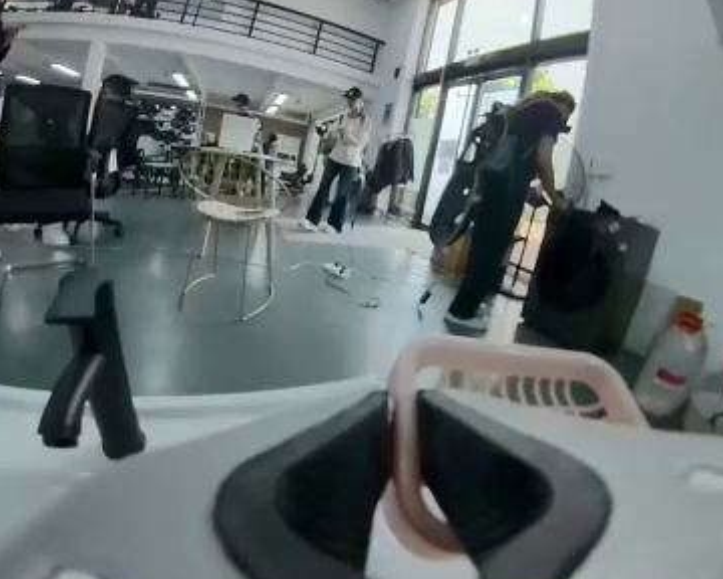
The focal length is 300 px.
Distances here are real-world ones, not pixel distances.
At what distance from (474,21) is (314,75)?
2.948 metres

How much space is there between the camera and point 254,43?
4.085 meters

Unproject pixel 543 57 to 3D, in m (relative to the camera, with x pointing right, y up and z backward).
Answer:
(1.960, 2.484, -2.344)

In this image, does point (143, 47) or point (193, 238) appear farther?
point (143, 47)

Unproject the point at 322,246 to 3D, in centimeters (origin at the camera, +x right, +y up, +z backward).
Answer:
(-37.1, 40.2, -282.5)

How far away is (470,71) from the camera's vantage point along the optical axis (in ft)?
10.742

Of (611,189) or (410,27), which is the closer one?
(611,189)

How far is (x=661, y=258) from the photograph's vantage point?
1.568 m

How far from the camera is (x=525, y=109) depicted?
1254 millimetres

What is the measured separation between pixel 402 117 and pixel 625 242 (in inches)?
169.79

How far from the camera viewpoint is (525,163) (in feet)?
4.346

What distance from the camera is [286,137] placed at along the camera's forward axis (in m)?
6.566

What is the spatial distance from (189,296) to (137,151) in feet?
10.587

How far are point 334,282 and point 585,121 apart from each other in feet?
8.235

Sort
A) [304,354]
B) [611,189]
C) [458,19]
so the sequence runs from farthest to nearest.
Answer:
[458,19], [611,189], [304,354]

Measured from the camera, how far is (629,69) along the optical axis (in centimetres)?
148.1

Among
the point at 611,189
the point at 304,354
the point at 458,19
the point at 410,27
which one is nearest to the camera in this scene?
the point at 304,354

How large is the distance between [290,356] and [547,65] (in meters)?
3.729

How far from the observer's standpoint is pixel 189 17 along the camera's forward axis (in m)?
3.719

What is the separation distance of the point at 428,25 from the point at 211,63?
4.019 metres

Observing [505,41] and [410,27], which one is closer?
[505,41]

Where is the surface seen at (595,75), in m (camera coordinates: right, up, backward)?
(2.014, 1.797, -1.753)

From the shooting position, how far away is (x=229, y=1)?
3724 mm
